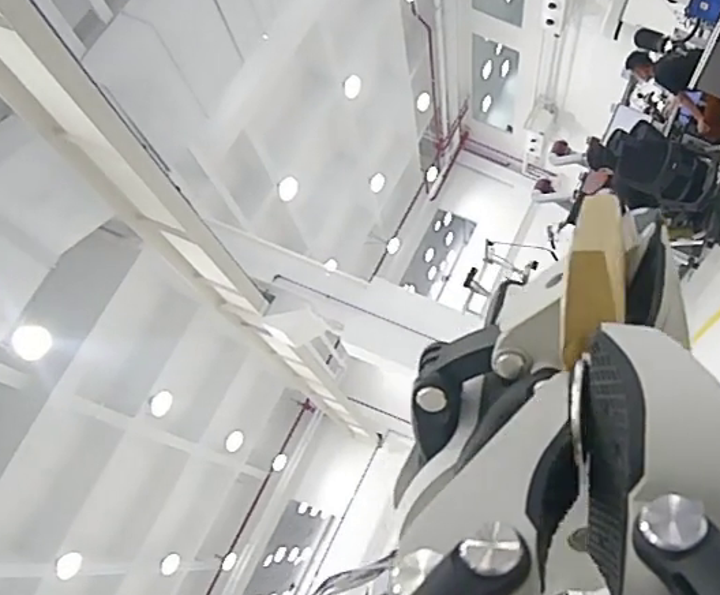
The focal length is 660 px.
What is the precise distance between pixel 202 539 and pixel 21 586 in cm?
188.8

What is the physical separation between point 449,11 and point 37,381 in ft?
15.949

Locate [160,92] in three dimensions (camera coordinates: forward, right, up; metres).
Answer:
(4.118, -1.060, 1.138)

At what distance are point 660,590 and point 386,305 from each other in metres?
5.107

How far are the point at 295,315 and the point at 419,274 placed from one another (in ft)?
5.544

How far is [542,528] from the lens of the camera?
0.093 metres

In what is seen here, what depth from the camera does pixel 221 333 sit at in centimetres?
582.7

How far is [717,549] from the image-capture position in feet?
0.232

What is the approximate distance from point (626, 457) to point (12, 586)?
17.156 ft

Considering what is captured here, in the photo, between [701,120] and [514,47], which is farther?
[514,47]

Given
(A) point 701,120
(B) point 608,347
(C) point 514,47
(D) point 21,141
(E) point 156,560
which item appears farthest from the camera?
(C) point 514,47

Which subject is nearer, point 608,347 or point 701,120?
point 608,347

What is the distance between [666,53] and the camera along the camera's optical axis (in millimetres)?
4578

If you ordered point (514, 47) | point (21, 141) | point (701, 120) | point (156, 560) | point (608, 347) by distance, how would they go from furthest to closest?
point (514, 47) → point (156, 560) → point (701, 120) → point (21, 141) → point (608, 347)

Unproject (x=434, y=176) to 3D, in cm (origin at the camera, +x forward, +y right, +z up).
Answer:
(686.0, 79.4, 125.7)

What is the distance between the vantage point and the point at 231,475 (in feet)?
21.304

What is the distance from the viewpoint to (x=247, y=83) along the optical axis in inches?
184.62

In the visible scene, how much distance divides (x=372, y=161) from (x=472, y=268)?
142.5 cm

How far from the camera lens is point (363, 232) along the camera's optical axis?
6.784 m

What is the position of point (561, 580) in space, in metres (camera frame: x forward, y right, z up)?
(0.196, 0.064, -0.091)

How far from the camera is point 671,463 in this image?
0.285 ft

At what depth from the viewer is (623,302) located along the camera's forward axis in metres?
0.131
